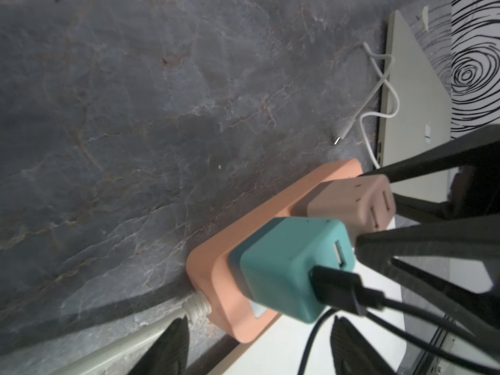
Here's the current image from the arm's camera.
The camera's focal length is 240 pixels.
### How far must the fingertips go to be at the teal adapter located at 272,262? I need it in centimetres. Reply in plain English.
It's 2.6 cm.

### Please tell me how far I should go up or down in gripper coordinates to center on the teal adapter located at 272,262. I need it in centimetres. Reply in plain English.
It's 2.3 cm up.

